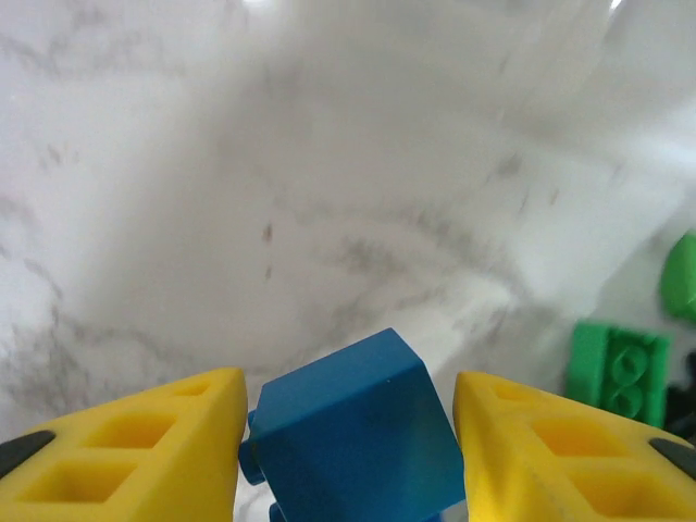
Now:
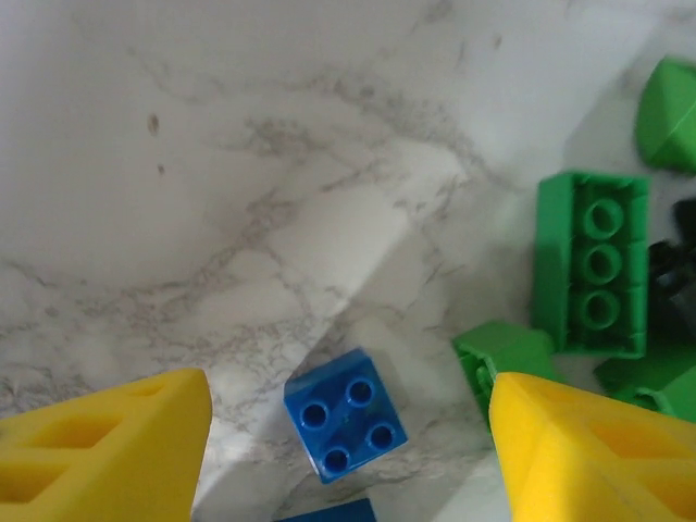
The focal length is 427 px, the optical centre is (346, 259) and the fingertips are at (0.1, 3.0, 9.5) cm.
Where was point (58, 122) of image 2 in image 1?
[191, 222]
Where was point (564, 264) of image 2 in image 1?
[594, 399]
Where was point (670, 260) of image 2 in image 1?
[681, 407]
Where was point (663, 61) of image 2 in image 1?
[686, 235]
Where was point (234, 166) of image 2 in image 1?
[327, 277]
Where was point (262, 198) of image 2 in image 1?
[347, 307]
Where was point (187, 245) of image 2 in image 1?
[280, 339]
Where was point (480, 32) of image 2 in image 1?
[540, 188]
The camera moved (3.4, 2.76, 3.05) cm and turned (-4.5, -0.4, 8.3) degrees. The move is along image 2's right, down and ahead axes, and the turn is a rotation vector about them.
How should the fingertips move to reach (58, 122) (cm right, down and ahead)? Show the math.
Same point in image 1: (191, 222)
Lens distortion: small
Without the rotation = (191, 222) rotated by (4.5, 0.4, -8.3) degrees = (187, 211)
Shift in x = 187 - 58 = 129 px
Pixels from centre = 187 - 346 = -159 px
Depth = (focal length * move right - pixels from centre * move ahead) / shift = (427 * 3.4 - (-159) * 3.05) / 129 = (1451.8 - (-484.95)) / 129 = 1936.75 / 129 = 15.0 cm
Right of the camera: about -10.3 cm
Down from the camera: about -4.9 cm
From the fingertips = (right, down, depth) - fingertips = (-10.3, -4.9, 15.0) - (0.1, 3.0, 9.5) = (-10.4, -7.9, 5.5) cm
Would the fingertips close on that exact spot? no
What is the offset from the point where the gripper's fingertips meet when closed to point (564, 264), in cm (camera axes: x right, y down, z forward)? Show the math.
Same point in image 1: (594, 399)
Lens distortion: small
Without the rotation = (594, 399) rotated by (4.5, 0.4, -8.3) degrees = (608, 327)
Shift in y = 327 - 264 = 63 px
Pixels from centre = 327 - 259 = 68 px
Depth = (focal length * move down - pixels from centre * move ahead) / shift = (427 * 2.76 - 68 * 3.05) / 63 = (1178.52 - 207.4) / 63 = 971.12 / 63 = 15.4 cm
Right of the camera = (x - centre x) * depth / focal length = (564 - 346) * 15.4 / 427 = 7.9 cm
Down from the camera = (y - centre y) * depth / focal length = (264 - 259) * 15.4 / 427 = 0.2 cm
From the fingertips = (right, down, depth) - fingertips = (7.9, 0.2, 15.4) - (0.1, 3.0, 9.5) = (7.8, -2.8, 5.9) cm
Would the fingertips close on that exact spot? no
